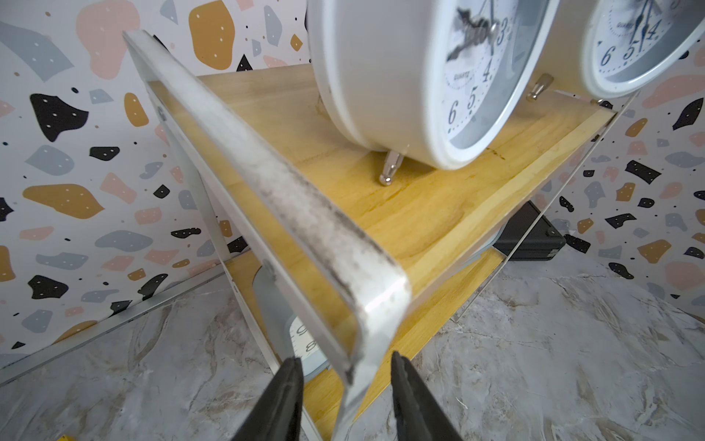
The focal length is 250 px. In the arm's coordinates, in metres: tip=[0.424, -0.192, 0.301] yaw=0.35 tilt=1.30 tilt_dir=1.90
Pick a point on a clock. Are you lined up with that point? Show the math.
Clock: pixel (422, 68)
Spot straight below the gripper: (348, 369)
Error right in the image: about 0.011 m
Error up in the image: about 0.034 m
Image right, in the arm's axes = (cos(yaw), sin(yaw)) = (cos(0.35), sin(0.35)) = (0.939, 0.343)
Image up, in the arm's axes = (-sin(yaw), cos(yaw)) = (-0.343, 0.939)
Move = error right * image right + error up * image up = 0.011 * (0.939, 0.343) + 0.034 * (-0.343, 0.939) = (-0.001, 0.036) m
New position = tip + move = (0.424, -0.192) + (-0.001, 0.036) = (0.423, -0.156) m
Length of the move = sqrt((-0.001)^2 + 0.036^2) = 0.036 m
Lined up (within 0.02 m)? 0.036 >= 0.02, so no
